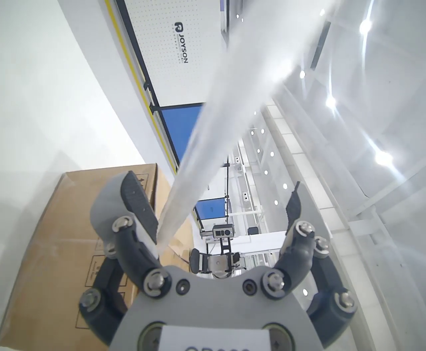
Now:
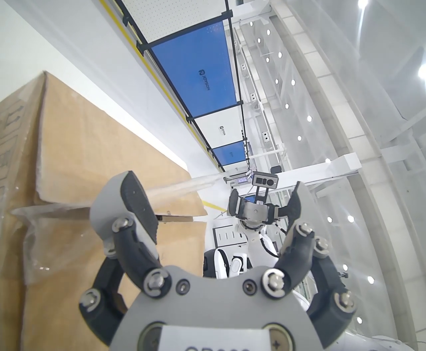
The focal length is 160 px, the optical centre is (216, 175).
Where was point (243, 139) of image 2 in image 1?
[224, 196]
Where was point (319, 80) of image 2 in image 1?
[294, 156]
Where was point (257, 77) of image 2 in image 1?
[242, 145]
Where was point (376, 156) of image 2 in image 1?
[345, 228]
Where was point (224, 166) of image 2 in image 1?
[202, 220]
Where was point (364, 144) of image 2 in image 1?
[333, 216]
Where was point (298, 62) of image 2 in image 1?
[276, 139]
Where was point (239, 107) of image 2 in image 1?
[225, 168]
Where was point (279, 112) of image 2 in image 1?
[259, 177]
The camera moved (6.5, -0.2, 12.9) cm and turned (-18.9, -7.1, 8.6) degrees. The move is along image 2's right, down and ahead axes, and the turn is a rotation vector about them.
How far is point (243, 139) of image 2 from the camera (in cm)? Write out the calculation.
Match in image 1: (224, 196)
Lens distortion: small
With the camera's turn undone = (224, 196) rotated by (18.9, 7.1, -8.6) degrees = (244, 140)
Parallax in x = 244 - 243 = 1 px, too small to triangulate
Estimated depth ≈ 414.7 cm
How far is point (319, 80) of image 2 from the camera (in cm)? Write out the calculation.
Match in image 1: (294, 156)
Lens distortion: too large to triangulate
Estimated depth ≈ 516.3 cm
